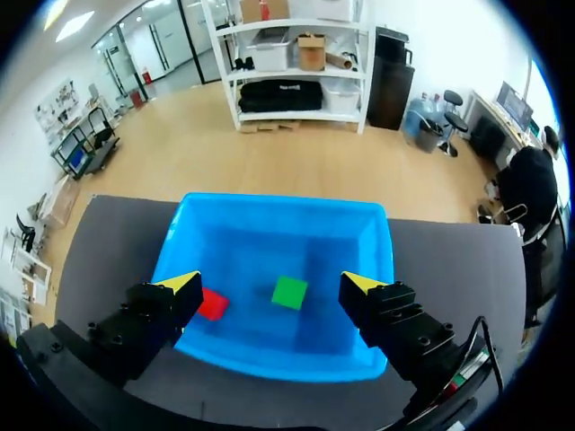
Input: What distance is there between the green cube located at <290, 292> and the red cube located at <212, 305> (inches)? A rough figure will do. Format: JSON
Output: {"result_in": 3}
